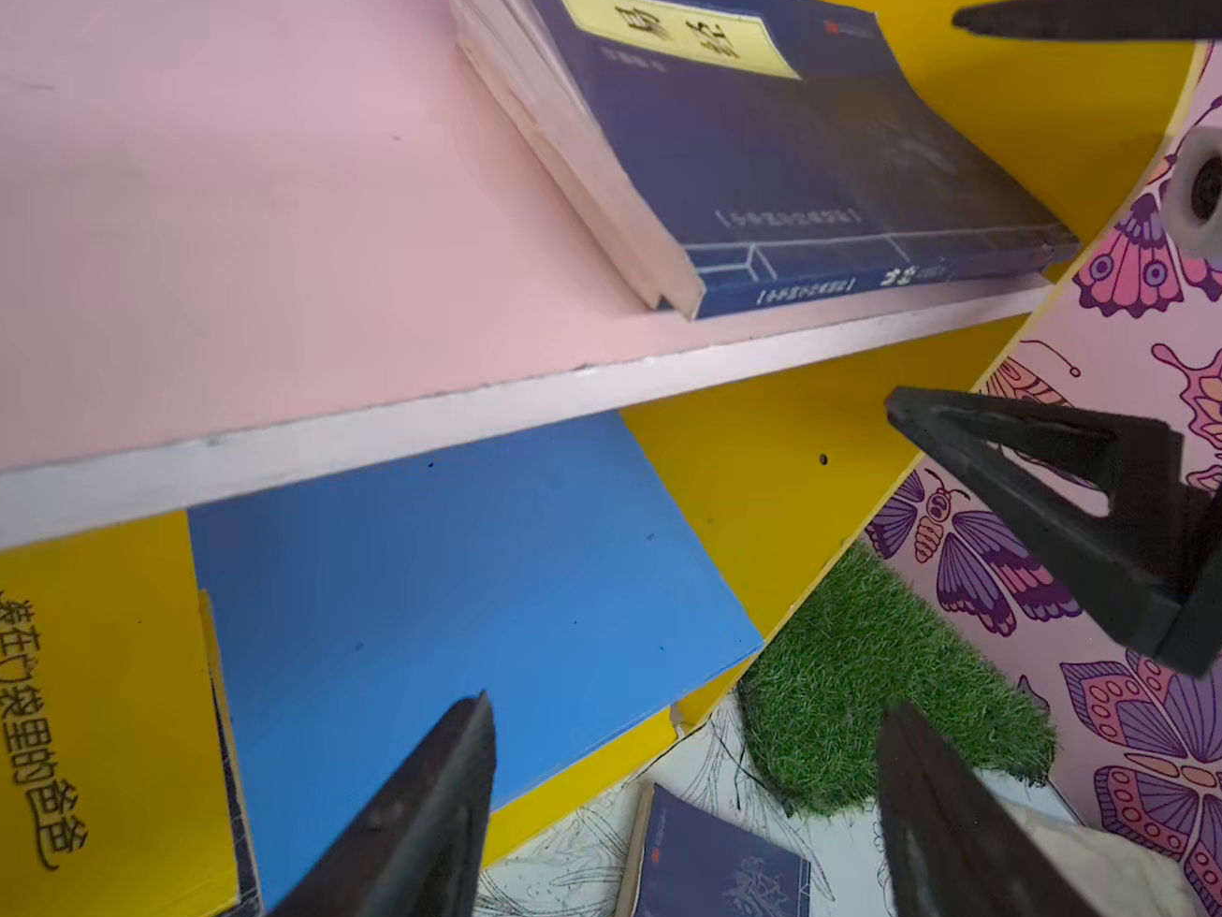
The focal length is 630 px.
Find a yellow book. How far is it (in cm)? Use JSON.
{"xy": [22, 782], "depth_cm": 18.7}
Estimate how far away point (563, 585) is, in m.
0.381
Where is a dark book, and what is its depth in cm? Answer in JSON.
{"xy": [721, 116], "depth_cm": 16.5}
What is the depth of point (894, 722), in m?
0.093
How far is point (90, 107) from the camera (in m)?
0.116
